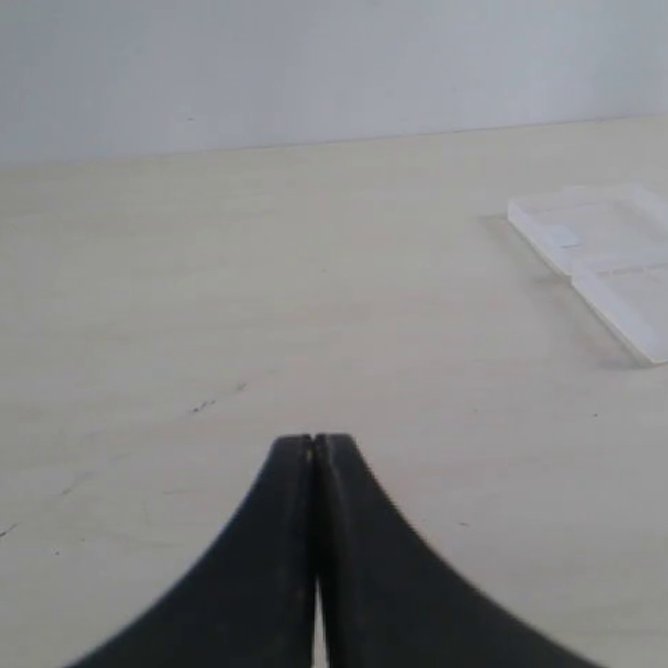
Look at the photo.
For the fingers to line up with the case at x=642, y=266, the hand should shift 22.9 centimeters to the right.
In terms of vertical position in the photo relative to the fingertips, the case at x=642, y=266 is further up.
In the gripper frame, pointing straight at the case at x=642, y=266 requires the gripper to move down.
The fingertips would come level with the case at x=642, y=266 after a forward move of 35.0 centimeters.
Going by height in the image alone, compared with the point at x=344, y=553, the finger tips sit higher.
